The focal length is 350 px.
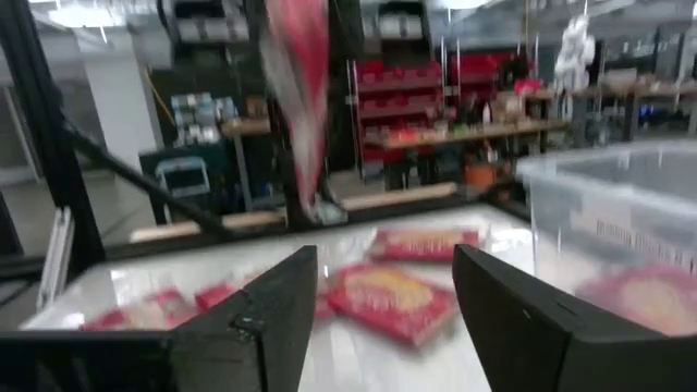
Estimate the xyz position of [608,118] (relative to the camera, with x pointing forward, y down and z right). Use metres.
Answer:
(3.334, -0.764, 2.478)

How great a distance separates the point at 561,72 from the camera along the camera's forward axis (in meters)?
2.958

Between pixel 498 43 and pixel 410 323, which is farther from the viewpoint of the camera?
pixel 498 43

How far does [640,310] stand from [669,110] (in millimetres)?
5724

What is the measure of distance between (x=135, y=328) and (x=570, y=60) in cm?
347.8

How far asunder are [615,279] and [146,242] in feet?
2.191

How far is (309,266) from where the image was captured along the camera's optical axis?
89 millimetres

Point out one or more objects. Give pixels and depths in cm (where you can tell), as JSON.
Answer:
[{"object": "bin wall", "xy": [610, 207], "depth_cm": 24.7}, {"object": "hanging bag", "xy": [296, 87]}]

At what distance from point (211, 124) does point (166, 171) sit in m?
0.488

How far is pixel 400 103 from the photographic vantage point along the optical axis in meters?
4.092

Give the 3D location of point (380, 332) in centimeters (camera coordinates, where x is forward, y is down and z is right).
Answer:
(33.6, 13.0, 2.9)

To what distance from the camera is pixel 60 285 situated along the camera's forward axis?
1.595 ft

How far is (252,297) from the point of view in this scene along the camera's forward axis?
69mm

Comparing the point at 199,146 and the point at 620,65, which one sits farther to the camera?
the point at 620,65

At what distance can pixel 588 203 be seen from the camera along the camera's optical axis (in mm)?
266

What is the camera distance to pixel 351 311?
360mm

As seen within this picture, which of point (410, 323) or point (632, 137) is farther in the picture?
point (632, 137)

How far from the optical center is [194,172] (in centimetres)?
237.3
